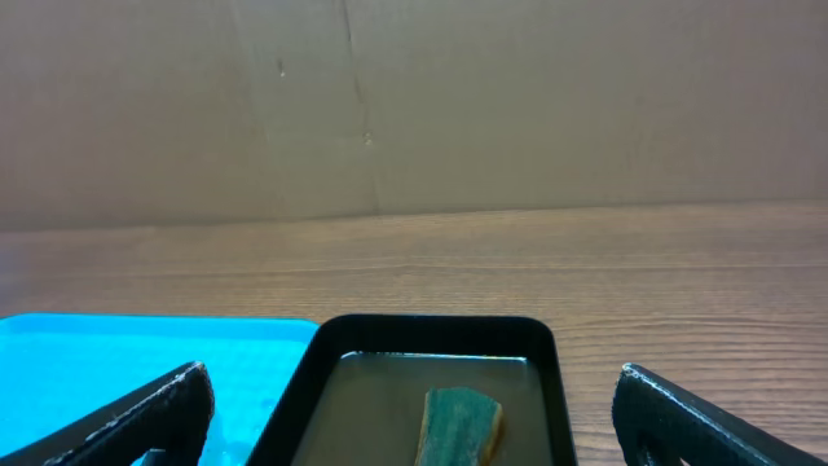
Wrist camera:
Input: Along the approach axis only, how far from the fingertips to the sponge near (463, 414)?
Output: 4.9 in
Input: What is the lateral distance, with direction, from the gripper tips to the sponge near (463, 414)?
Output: right 1.3 in
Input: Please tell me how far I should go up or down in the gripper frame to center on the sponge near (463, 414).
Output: down 5.8 in
